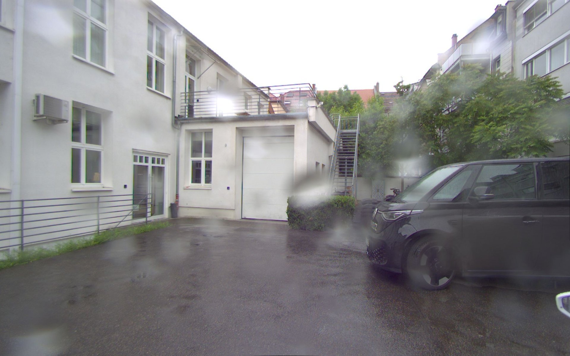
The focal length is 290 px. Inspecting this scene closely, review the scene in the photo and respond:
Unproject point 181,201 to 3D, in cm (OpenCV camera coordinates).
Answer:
(-450, 89, 1241)

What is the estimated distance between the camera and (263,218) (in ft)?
39.7

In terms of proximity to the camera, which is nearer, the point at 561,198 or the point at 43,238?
the point at 561,198

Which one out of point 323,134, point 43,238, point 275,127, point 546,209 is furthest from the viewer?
point 323,134

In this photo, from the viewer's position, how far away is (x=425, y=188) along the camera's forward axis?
4363 millimetres

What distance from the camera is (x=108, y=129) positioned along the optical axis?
9466 mm

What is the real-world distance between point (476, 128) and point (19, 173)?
1605 centimetres

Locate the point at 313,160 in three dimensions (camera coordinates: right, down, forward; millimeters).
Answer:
(1118, -794, 12602)

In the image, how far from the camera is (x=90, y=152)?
410 inches

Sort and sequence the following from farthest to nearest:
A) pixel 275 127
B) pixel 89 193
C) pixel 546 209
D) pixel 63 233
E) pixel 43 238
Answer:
pixel 275 127
pixel 89 193
pixel 63 233
pixel 43 238
pixel 546 209

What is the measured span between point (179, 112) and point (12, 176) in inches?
269

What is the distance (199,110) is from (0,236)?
9.40 meters

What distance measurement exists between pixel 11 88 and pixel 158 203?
633cm

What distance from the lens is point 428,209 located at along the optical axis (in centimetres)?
425

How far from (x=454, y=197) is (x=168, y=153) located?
11.0 meters

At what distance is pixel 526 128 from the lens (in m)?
12.2

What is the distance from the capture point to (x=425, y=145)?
15448mm

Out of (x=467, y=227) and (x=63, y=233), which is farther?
(x=63, y=233)

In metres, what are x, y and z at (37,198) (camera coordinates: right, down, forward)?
(-6.31, 0.44, 7.40)

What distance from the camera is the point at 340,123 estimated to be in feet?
71.3

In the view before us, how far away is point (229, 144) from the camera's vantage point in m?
11.8

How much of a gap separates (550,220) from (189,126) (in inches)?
461

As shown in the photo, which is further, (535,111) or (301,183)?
(535,111)
